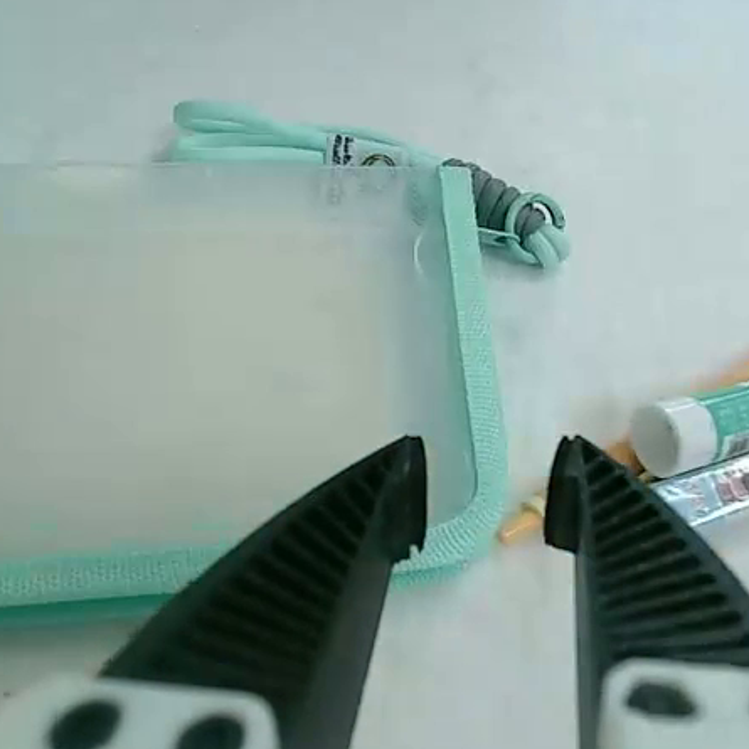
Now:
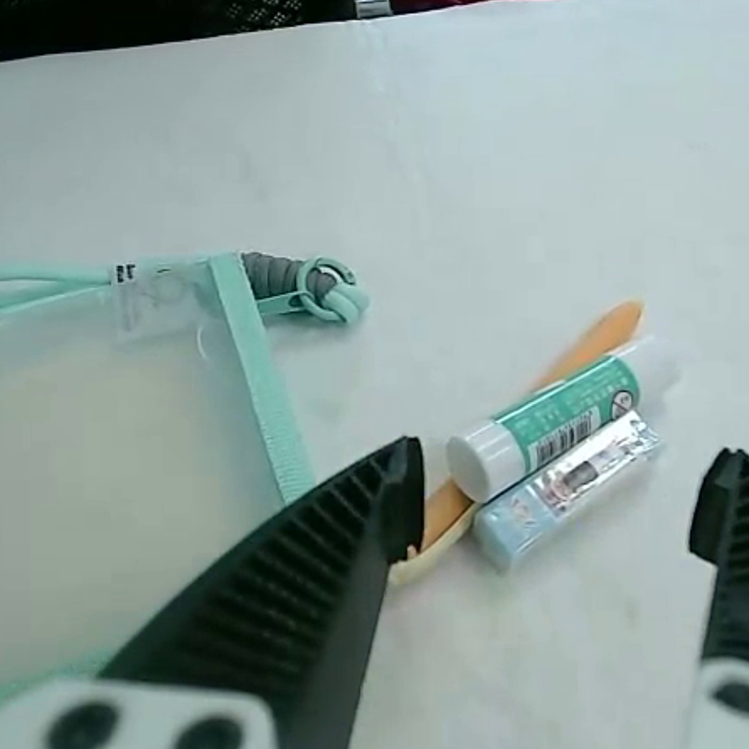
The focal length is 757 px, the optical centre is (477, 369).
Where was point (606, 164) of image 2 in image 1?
out of view
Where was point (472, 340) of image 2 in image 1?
[667, 310]
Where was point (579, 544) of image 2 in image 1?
[737, 547]
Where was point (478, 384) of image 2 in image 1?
[665, 356]
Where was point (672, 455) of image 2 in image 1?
out of view
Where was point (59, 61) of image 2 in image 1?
out of view
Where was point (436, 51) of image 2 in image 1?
[687, 0]
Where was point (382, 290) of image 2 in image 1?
[588, 233]
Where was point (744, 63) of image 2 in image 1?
out of view
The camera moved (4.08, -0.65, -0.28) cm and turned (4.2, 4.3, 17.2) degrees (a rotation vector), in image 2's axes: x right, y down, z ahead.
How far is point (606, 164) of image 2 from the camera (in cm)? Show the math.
Match in image 1: out of view, so can't triangulate
Estimated depth ≈ 33.0 cm
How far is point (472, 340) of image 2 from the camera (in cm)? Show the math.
Match in image 1: (667, 310)
Lens distortion: small
Without the rotation = (667, 310) rotated by (-4.2, -4.3, -17.2) degrees = (590, 321)
Shift in x = 590 - 472 = 118 px
Pixels from centre = 590 - 477 = 113 px
Depth = (focal length * move right - pixels from centre * move ahead) / shift = (757 * 4.08 - 113 * (-0.28)) / 118 = (3088.56 - (-31.64)) / 118 = 3120.2 / 118 = 26.4 cm
